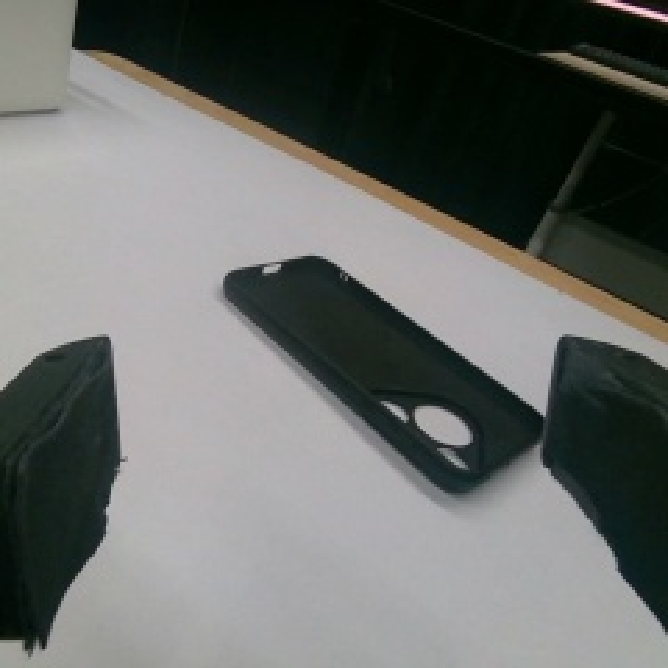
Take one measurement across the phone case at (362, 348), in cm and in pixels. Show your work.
Actual span ≈ 16.6 cm
Edge pixels: (257, 264), (505, 463)
Span in pixels = √((505 − 257)² + (463 − 264)²) = 318 px
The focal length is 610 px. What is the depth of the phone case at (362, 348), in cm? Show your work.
Depth = focal length × actual span ÷ span in pixels = 610 × 16.6 ÷ 318 = 31.8 cm
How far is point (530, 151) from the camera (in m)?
1.71
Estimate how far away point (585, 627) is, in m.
0.21
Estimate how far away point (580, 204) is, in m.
1.66
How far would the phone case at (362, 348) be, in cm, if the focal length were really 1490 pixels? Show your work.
Depth = focal length × actual span ÷ span in pixels = 1490 × 16.6 ÷ 318 = 77.8 cm
